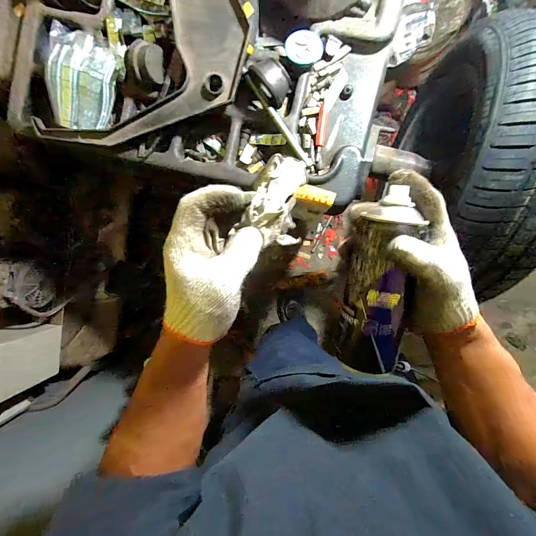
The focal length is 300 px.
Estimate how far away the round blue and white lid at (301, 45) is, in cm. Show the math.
Edge pixels: (283, 47), (323, 47)
True size ≈ 6.4 cm
Size in pixels = 323 − 283 = 40 px
Depth = focal length × true size / size in pixels = 300 × 6.4 / 40 = 48.0 cm
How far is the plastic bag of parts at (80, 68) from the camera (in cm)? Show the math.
Edge pixels: (79, 29), (79, 130)
True size ≈ 17.0 cm
Size in pixels = 130 − 29 = 101 px
Depth = focal length × true size / size in pixels = 300 × 17.0 / 101 = 50.5 cm
